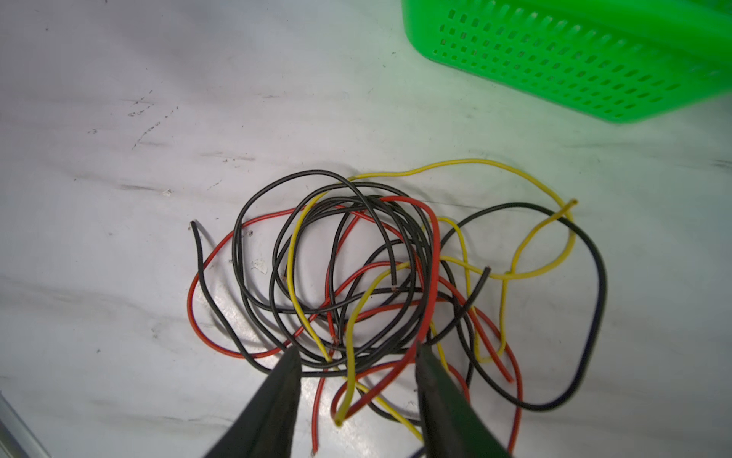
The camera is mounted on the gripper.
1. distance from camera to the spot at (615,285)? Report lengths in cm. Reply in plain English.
Approximately 17.5cm.
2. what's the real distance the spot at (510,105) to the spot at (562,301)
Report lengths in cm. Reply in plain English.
Around 13.9cm.
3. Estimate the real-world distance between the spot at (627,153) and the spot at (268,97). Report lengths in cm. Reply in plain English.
It comes to 27.9cm.
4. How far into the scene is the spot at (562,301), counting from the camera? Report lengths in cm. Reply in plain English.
Around 17.5cm.
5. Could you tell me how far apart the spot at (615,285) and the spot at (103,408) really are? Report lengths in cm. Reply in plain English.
That's roughly 36.3cm.
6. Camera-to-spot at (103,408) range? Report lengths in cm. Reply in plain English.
Close to 17.8cm.
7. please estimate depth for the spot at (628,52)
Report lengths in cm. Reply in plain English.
Close to 12.8cm.
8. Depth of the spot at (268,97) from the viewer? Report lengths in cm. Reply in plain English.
About 21.1cm from the camera.
